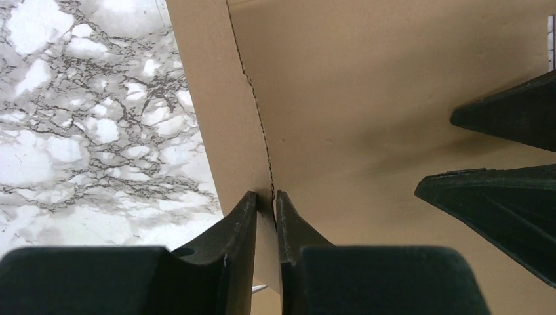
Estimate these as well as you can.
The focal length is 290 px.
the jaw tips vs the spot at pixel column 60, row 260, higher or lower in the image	higher
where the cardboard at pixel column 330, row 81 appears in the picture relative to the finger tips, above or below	above
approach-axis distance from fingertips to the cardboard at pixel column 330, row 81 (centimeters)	11
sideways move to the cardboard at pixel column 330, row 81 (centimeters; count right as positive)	+5
